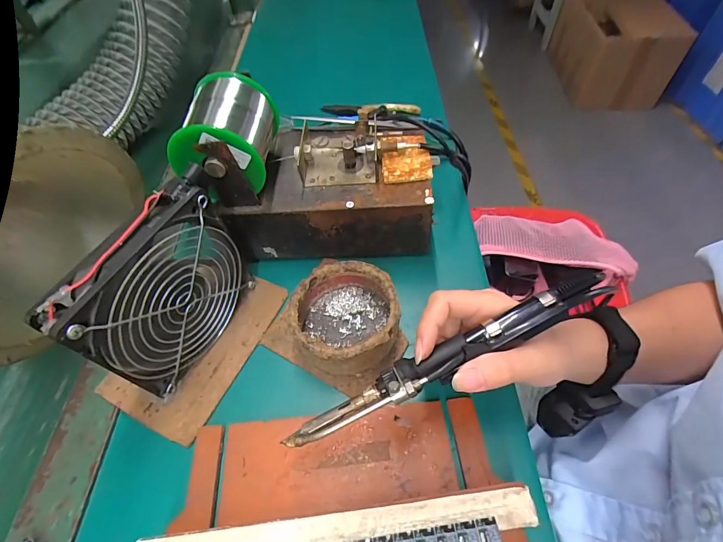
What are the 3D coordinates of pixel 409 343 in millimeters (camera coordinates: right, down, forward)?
(39, 58, 296)

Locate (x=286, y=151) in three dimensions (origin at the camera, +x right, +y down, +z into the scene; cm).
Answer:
(-6.9, -11.0, 33.6)

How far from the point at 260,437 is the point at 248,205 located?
0.179m

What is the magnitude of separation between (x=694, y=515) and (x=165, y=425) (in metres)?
0.330

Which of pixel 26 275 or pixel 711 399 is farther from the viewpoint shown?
pixel 26 275

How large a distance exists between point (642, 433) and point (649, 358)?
59mm

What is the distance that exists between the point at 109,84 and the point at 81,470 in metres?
0.419

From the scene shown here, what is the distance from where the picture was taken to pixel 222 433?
265mm

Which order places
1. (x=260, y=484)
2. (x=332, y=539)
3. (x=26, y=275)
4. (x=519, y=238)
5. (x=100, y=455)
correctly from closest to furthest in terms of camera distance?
(x=332, y=539) < (x=260, y=484) < (x=100, y=455) < (x=26, y=275) < (x=519, y=238)

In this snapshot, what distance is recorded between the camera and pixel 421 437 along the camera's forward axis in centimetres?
25.1

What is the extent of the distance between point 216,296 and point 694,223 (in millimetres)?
1927

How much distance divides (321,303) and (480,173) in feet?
4.637

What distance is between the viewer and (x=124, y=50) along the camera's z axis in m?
0.439

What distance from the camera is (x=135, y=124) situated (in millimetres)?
465

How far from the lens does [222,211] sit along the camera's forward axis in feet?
0.997

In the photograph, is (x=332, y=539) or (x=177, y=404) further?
(x=177, y=404)

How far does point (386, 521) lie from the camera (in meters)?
0.198

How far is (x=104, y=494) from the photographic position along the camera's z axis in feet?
0.832

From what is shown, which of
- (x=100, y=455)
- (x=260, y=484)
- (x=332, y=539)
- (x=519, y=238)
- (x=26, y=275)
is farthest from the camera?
(x=519, y=238)

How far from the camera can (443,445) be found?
247 mm

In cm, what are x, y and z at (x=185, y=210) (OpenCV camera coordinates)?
(-11.5, -4.0, 23.8)

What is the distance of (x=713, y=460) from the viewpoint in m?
0.187

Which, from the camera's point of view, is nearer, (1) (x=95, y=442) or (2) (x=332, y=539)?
(2) (x=332, y=539)
